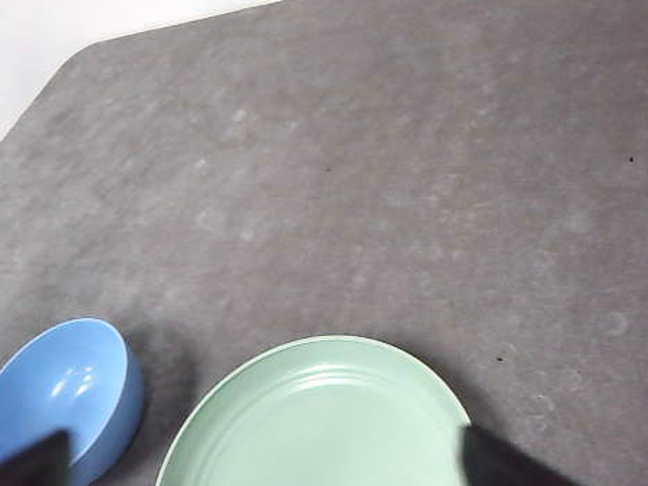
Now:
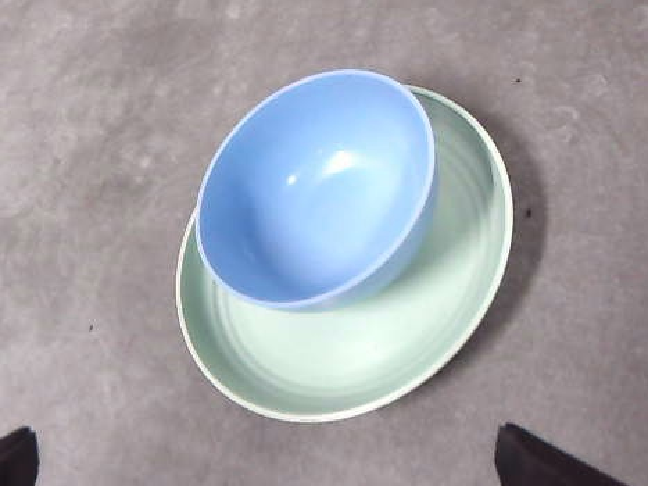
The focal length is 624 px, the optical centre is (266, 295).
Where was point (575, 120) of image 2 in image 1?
[550, 411]
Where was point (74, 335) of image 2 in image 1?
out of view
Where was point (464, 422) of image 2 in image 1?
out of view
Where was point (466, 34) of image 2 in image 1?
[455, 303]
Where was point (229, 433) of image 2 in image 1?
out of view
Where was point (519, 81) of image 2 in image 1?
[500, 359]
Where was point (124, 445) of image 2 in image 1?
out of view
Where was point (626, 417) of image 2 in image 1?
out of view
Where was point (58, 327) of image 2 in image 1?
out of view
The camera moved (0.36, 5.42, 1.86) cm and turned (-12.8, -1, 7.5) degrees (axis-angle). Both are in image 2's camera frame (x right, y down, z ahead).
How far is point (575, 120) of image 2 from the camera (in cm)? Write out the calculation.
In image 1: (550, 411)
Lens distortion: small
Without the rotation = (550, 411) rotated by (12.8, 1, -7.5) degrees = (564, 232)
Disparity in y = 232 - 120 = 112 px
Pixels from centre = 232 - 295 = -63 px
Depth = (focal length * move down - pixels from centre * move ahead) / disparity = (624 * 5.42 - (-63) * 1.86) / 112 = (3382.08 - (-117.18)) / 112 = 3499.26 / 112 = 31.2 cm
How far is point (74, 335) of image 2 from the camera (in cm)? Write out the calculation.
In image 1: out of view, so can't triangulate
Estimated depth: about 45.5 cm
